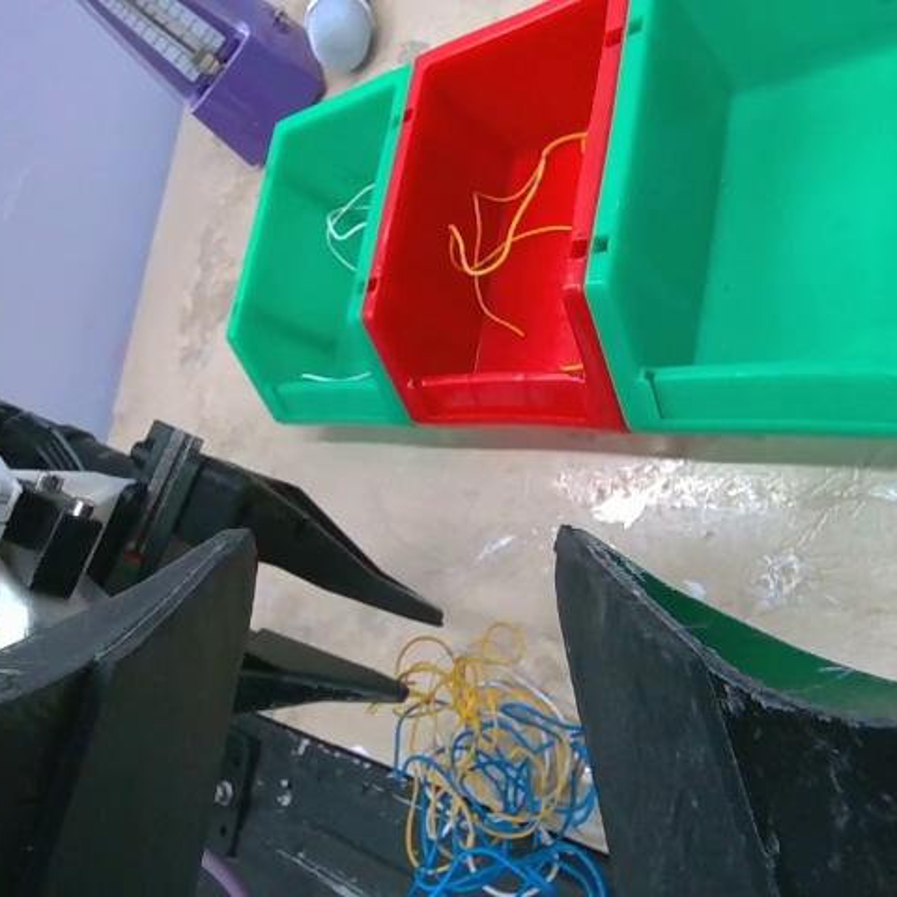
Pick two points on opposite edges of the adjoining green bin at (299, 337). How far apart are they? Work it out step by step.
True size: about 18.0 cm
Edges: (318, 423), (320, 105)
Size in the image = sqrt((320 - 318)^2 + (423 - 105)^2) = 318 px
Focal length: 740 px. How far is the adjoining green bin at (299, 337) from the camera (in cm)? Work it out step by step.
Distance from the camera = focal length * true size / size in the image = 740 * 18.0 / 318 = 41.9 cm
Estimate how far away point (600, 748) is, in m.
0.11
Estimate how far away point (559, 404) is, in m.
0.31
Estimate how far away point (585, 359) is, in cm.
28.3
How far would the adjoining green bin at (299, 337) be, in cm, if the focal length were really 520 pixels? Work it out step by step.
Distance from the camera = focal length * true size / size in the image = 520 * 18.0 / 318 = 29.4 cm
